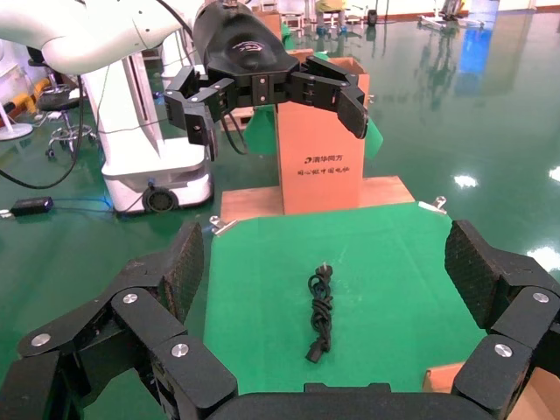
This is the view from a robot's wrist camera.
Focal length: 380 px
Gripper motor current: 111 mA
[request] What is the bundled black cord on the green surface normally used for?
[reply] It is normally used to connect an electrical device to power.
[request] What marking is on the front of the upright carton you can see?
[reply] Dark printed Chinese characters
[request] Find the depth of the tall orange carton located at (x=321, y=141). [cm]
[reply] 86.2 centimeters
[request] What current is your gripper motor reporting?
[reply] 111 mA
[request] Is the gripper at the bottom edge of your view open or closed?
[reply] It is open, with its two fingers spread wide apart.
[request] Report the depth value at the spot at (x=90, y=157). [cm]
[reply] 136.8 centimeters
